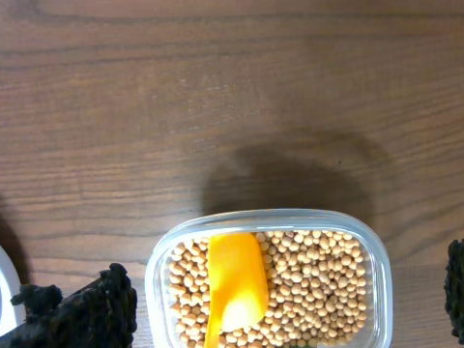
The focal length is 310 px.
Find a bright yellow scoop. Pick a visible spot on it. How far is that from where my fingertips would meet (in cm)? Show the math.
Where the fingertips would meet: pixel (277, 287), depth ≈ 9.5 cm
Bright yellow scoop: pixel (237, 275), depth ≈ 19.5 cm
Ahead = object depth - fingertip depth = 19.5 - 9.5 = 10.0 cm
Right of the fingertips ≈ -2.5 cm
Down from the fingertips ≈ 3.0 cm
Straight-line distance = √(ahead² + right² + down²) = √(10.0² + (-2.5)² + 3.0²) = 10.7 cm
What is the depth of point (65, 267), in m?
0.285
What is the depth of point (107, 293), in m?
0.084
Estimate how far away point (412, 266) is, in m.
0.272
